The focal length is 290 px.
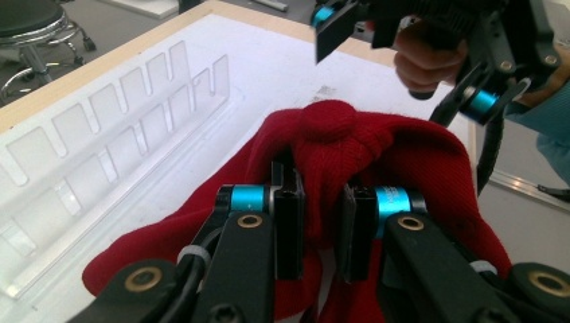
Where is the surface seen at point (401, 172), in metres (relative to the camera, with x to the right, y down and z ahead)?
(0.040, 0.004, 0.098)

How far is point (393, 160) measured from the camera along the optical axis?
0.099 metres

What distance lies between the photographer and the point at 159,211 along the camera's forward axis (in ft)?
0.905

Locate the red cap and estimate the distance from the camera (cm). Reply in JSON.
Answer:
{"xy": [403, 144], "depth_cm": 9.6}

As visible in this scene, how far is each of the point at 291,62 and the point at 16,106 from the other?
15.23 inches

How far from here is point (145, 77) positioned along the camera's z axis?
33.3 centimetres

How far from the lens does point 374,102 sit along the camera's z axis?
0.432 metres

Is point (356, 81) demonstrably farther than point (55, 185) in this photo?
Yes

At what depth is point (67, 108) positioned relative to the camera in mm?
262

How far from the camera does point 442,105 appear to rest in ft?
0.477

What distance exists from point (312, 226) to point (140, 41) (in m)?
0.565

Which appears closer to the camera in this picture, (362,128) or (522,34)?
(362,128)

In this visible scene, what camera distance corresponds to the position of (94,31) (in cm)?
172.0

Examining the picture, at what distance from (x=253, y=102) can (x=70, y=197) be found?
9.43 inches

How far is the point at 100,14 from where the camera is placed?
1.874 metres

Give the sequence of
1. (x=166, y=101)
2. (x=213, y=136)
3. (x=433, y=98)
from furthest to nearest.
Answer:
(x=433, y=98), (x=213, y=136), (x=166, y=101)

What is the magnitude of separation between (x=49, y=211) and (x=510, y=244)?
146.3 centimetres

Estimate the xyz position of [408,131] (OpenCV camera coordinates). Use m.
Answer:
(0.040, -0.009, 0.093)
